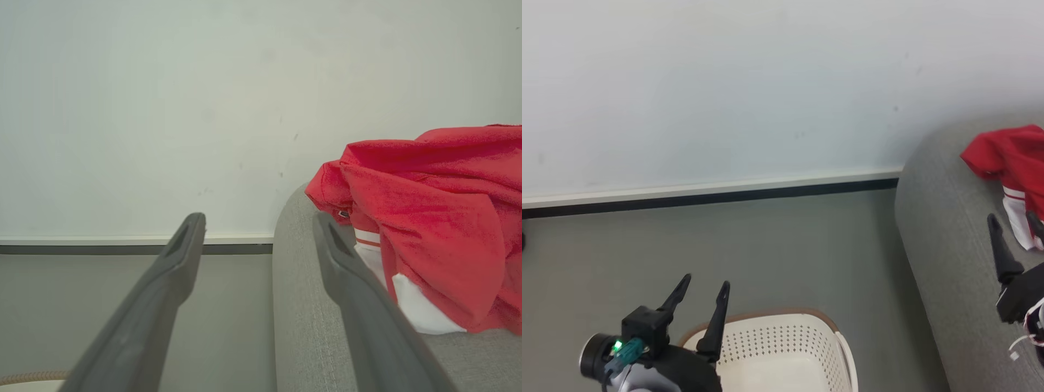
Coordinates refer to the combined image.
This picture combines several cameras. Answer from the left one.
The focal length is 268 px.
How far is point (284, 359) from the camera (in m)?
0.295
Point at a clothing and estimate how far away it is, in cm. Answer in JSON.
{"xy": [468, 231], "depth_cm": 18.7}
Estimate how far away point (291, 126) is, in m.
0.528
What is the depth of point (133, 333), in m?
0.061
